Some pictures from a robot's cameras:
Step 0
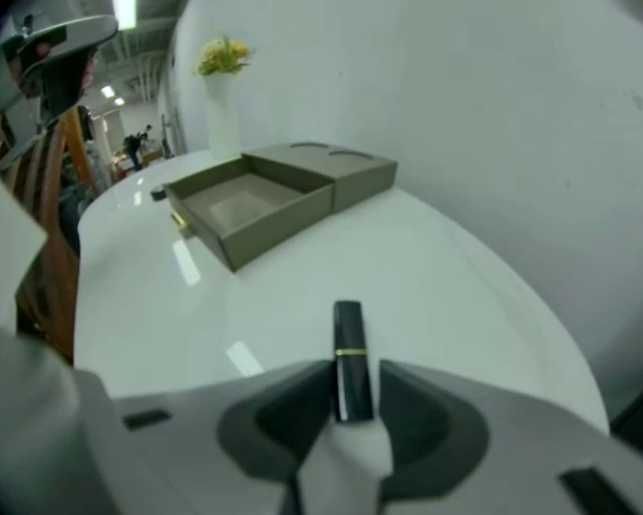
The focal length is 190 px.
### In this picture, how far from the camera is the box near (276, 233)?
20.4cm

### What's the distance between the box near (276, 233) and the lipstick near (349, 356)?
14.4cm

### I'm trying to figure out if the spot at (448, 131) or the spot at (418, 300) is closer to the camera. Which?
The spot at (418, 300)

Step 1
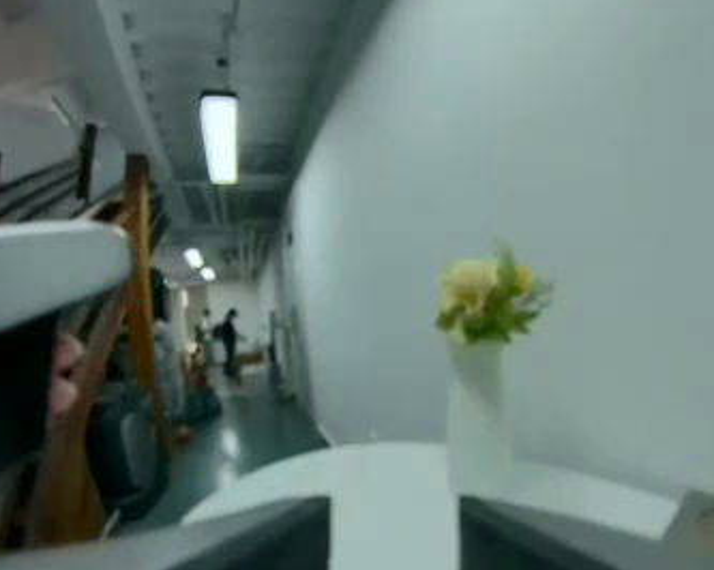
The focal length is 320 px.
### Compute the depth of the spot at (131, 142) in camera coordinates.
222.4cm

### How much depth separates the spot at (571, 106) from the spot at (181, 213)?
348.9cm

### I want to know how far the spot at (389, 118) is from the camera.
110.5cm

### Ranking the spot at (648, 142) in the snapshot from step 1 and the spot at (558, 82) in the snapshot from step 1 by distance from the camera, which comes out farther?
The spot at (558, 82) in the snapshot from step 1

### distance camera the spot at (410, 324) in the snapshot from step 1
101.0cm

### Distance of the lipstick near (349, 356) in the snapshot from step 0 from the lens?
11.3cm

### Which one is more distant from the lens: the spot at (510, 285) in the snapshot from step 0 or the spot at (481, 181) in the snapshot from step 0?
The spot at (481, 181) in the snapshot from step 0

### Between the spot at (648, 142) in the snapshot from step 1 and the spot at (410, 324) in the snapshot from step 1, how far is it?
78.8cm

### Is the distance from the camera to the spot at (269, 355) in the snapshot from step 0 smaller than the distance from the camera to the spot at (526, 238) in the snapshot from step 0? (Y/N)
Y

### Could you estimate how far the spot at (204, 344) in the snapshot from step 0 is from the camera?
12.8cm

